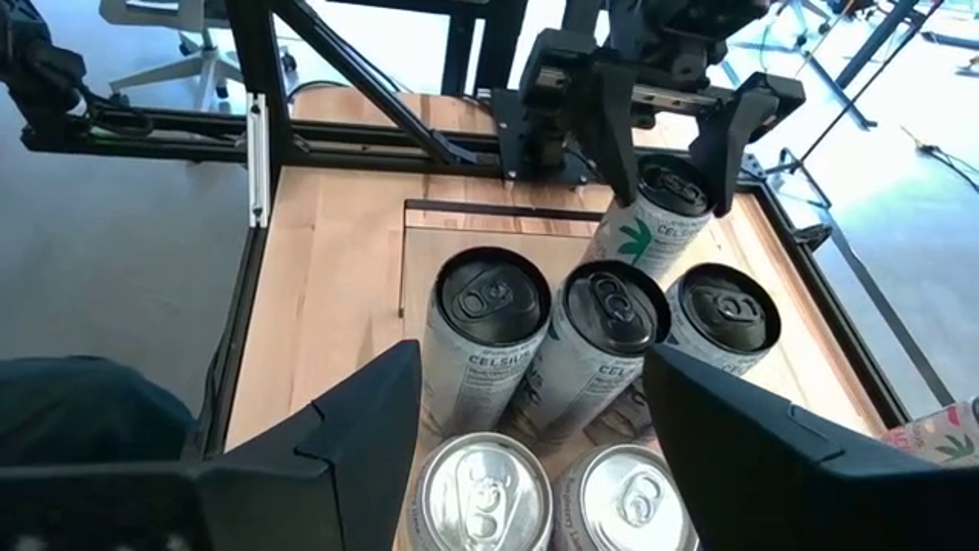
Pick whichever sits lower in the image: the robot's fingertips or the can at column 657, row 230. the robot's fingertips
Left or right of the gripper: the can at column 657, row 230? right
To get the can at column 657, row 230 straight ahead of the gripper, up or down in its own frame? down
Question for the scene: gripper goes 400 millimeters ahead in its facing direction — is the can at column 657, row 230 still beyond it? no
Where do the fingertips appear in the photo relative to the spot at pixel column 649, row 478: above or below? above
